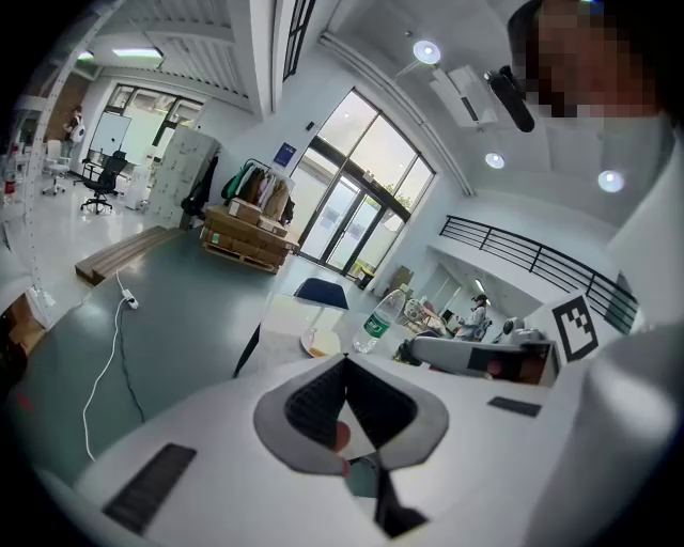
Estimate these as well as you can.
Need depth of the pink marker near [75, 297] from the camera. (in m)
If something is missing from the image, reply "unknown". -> unknown
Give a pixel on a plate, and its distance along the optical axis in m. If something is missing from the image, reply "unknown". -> [317, 343], 0.55 m
